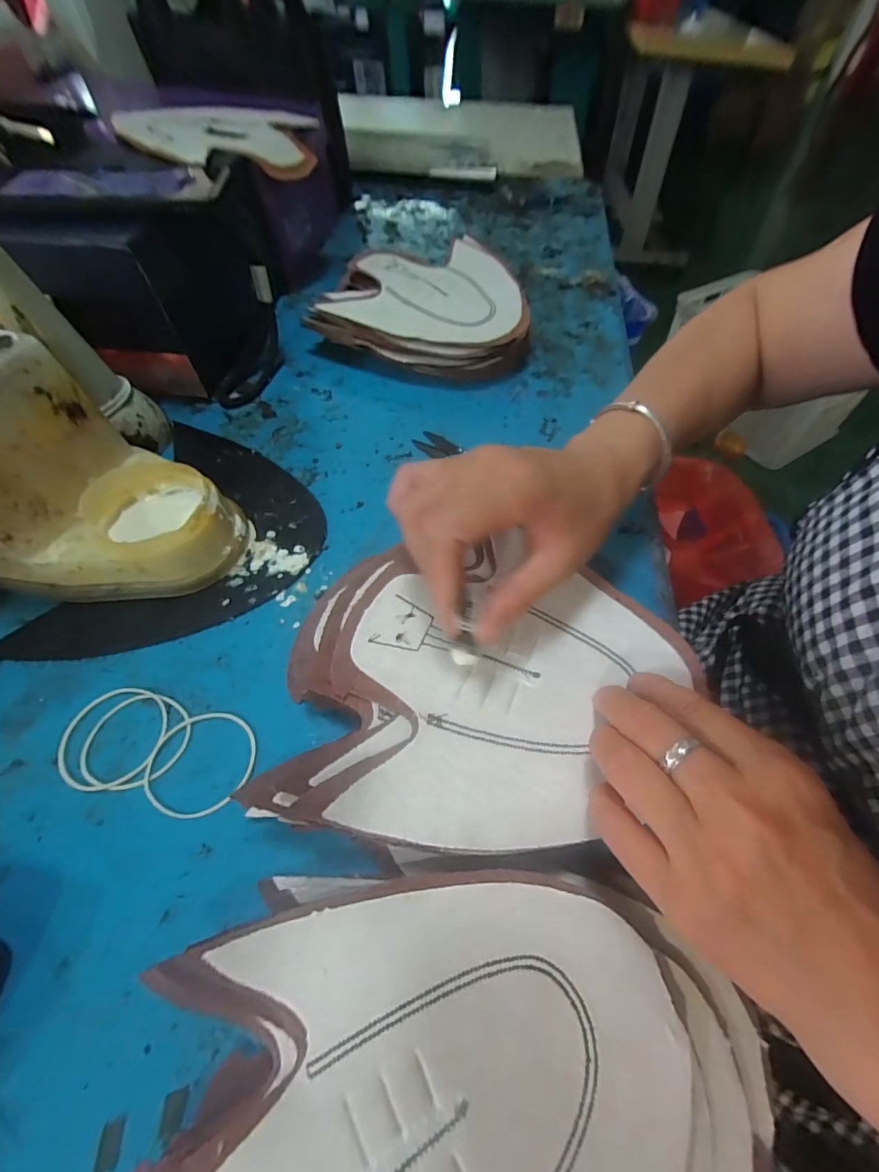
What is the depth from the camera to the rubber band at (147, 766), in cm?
23.3
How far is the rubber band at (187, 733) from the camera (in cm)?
22.9
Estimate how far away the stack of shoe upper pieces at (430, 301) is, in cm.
44.2
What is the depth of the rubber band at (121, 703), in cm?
23.4
